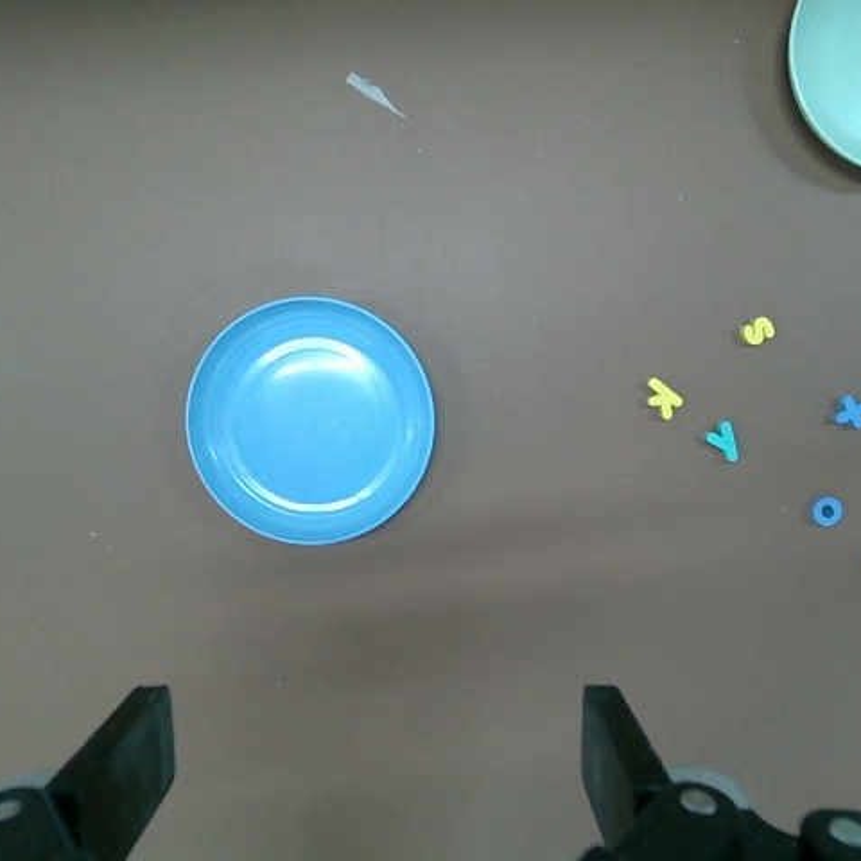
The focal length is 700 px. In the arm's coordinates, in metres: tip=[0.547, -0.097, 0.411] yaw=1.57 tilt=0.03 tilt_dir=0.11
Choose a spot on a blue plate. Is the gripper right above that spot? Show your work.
Blue plate: pixel (307, 402)
Where the gripper would land: (409, 457)
Error right in the picture ≈ -0.082 m
Error up in the picture ≈ 0.046 m
Picture right, in the arm's axes = (cos(yaw), sin(yaw)) = (cos(1.57), sin(1.57)) = (0.001, 1.000)
Picture up, in the arm's axes = (-sin(yaw), cos(yaw)) = (-1.000, 0.001)
Move = error right × picture right + error up × picture up = -0.082 × (0.001, 1.000) + 0.046 × (-1.000, 0.001) = (-0.046, -0.082) m
Target = tip + move = (0.547, -0.097) + (-0.046, -0.082) = (0.501, -0.179) m
Length of the move = √((-0.046)² + (-0.082)²) = 0.094 m
Lined up (within 0.02 m)? 0.094 ≥ 0.02, so no
